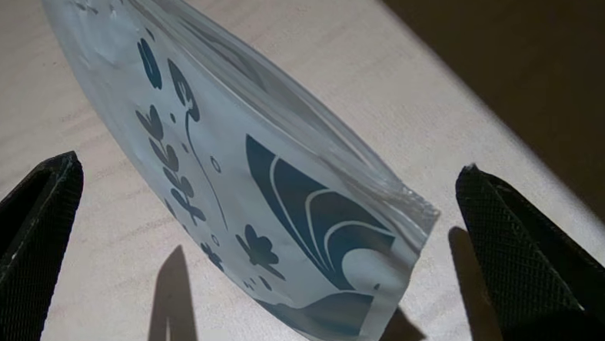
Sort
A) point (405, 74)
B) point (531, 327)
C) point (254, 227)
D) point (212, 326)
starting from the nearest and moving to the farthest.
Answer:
point (531, 327) < point (254, 227) < point (212, 326) < point (405, 74)

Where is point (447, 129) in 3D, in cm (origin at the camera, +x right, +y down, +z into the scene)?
(4.8, -1.4, 17.9)

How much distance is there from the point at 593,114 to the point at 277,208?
4.85 inches

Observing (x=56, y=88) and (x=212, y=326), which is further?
(x=56, y=88)

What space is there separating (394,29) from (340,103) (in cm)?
3.8

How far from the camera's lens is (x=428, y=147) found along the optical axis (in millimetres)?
177

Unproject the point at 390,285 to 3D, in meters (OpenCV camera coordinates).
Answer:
(0.016, 0.022, 0.098)

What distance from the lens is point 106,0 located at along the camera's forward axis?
0.123m

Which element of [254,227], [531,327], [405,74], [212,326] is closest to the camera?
[531,327]

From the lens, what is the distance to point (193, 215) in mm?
153

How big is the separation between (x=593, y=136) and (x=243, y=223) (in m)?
0.118

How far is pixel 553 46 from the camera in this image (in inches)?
7.43

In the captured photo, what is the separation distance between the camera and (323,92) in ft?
0.631

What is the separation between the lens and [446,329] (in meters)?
0.150

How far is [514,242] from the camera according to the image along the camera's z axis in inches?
3.76

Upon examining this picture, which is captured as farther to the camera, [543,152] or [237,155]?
[543,152]

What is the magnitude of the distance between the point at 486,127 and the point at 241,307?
0.333 feet

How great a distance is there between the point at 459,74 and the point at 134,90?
0.115 meters

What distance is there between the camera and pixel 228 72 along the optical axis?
0.316ft

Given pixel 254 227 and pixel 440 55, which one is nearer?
pixel 254 227

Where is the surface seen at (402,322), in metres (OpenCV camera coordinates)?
(0.029, 0.045, 0.152)

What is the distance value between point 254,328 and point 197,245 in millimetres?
35

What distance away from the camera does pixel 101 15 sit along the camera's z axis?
133mm
